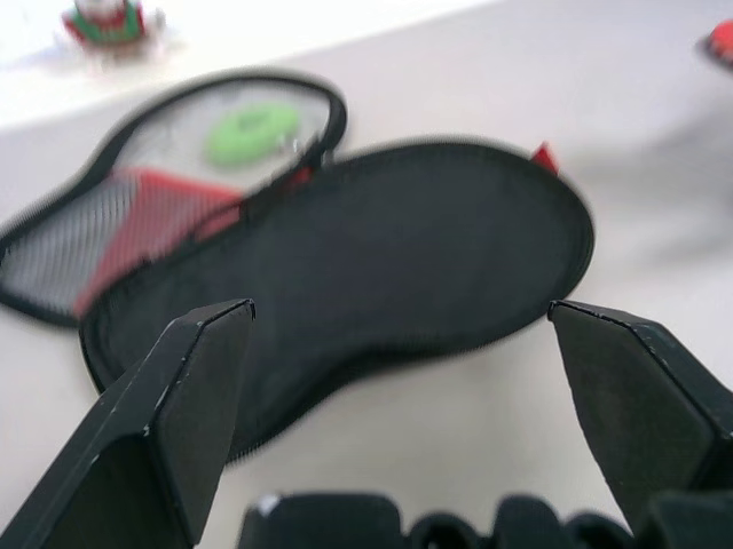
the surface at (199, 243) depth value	10.6 inches
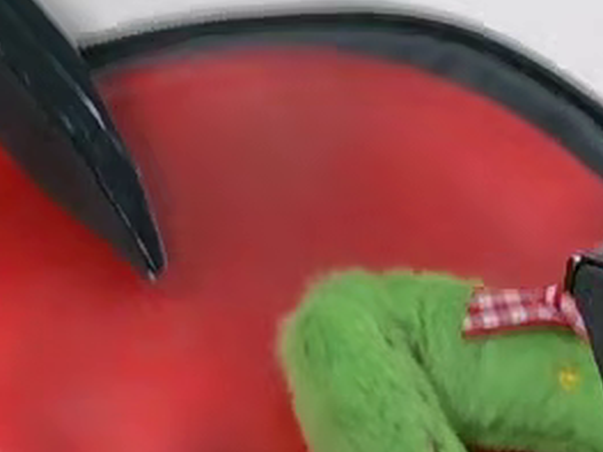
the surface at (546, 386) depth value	6.0 inches
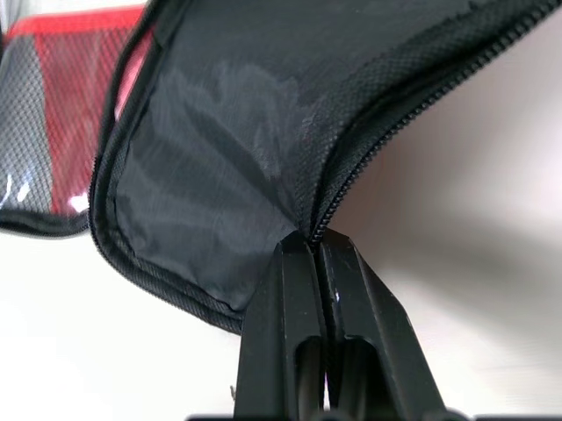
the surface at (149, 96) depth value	6.6 inches
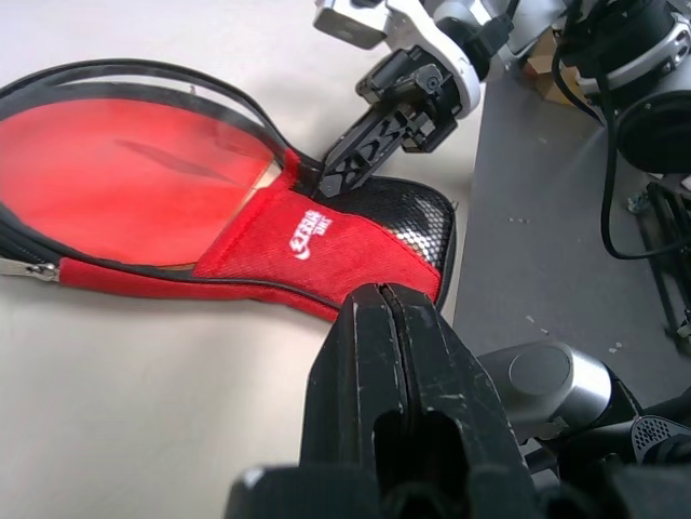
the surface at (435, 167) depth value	13.2 inches
